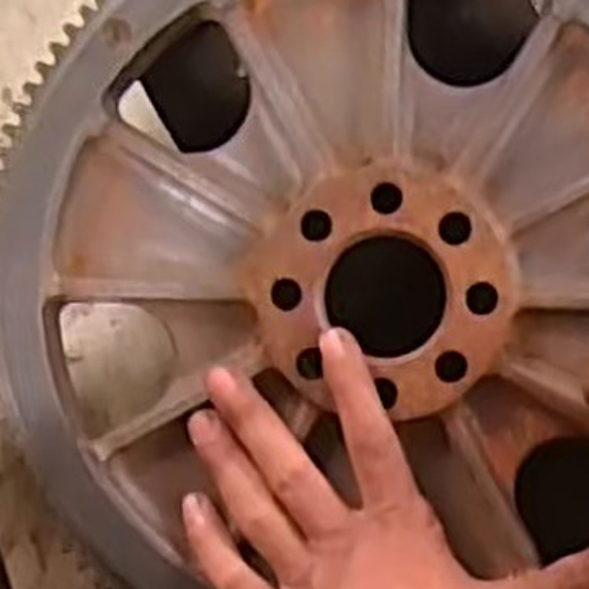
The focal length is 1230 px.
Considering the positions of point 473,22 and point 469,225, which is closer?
point 469,225

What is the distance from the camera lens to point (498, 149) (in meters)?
0.490

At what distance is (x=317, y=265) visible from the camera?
1.612 feet

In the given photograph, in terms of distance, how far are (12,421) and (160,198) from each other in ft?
0.348

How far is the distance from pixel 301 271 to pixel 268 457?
74mm

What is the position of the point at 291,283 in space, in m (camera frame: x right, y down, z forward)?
(-0.001, -0.004, 0.490)

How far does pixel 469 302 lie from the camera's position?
48.1 centimetres

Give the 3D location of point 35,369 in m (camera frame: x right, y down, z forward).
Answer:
(-0.101, 0.030, 0.494)

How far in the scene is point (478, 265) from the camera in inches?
18.91

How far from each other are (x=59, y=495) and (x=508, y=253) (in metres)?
0.200

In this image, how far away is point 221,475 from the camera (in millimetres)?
484

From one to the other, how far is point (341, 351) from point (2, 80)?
0.234 m

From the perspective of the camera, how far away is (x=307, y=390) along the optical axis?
48.7 centimetres

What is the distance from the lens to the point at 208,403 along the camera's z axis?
49.4 centimetres

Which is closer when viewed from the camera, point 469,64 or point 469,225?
point 469,225

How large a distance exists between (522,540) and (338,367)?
10.2 centimetres

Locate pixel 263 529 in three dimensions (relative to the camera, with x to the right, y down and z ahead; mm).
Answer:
(-12, 90, 473)

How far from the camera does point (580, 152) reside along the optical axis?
489 mm

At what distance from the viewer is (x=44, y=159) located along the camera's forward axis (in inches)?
19.89

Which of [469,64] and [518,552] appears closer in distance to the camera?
[518,552]
